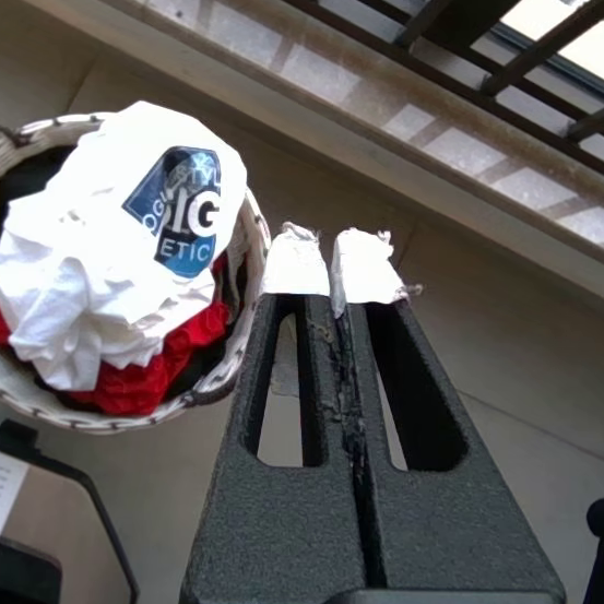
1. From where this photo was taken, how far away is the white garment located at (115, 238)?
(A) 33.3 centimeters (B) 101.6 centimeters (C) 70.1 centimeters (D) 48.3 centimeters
C
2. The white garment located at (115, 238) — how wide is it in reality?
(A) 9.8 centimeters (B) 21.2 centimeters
B
